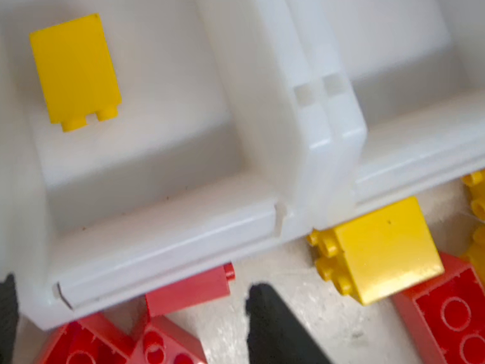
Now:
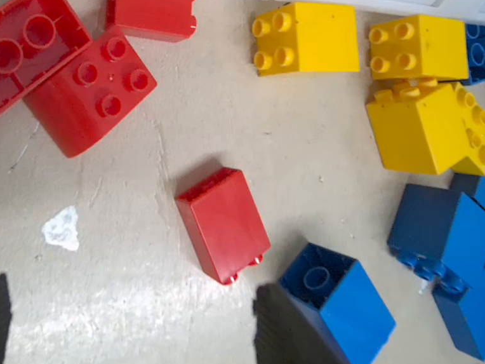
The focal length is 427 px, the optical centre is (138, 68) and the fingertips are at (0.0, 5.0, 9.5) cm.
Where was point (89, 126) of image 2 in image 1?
out of view
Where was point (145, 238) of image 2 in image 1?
out of view
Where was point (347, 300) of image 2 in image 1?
out of view
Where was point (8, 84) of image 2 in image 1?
out of view
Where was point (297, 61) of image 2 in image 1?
[356, 290]
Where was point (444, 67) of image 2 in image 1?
out of view
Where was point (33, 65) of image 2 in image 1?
out of view
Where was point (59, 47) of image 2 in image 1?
out of view
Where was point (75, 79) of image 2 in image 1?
out of view
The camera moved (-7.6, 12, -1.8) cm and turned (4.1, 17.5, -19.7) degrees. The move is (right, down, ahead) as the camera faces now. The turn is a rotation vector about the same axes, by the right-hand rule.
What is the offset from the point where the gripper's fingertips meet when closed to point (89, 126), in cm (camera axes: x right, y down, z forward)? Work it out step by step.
Match in image 1: out of view, so can't triangulate
Estimated depth ~ 17.6 cm
Right of the camera ~ -2.0 cm
Down from the camera ~ 2.2 cm
From the fingertips = (right, down, depth) - fingertips = (-2.0, 2.2, 17.6) - (0.0, 5.0, 9.5) = (-2.0, -2.8, 8.1) cm
Is that point where the fingertips would close? no
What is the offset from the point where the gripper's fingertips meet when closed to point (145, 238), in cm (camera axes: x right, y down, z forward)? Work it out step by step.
Match in image 1: out of view, so can't triangulate
Estimated depth ~ 19.6 cm
Right of the camera ~ 0.3 cm
Down from the camera ~ 7.3 cm
From the fingertips = (right, down, depth) - fingertips = (0.3, 7.3, 19.6) - (0.0, 5.0, 9.5) = (0.3, 2.3, 10.1) cm
Is that point where the fingertips would close? no
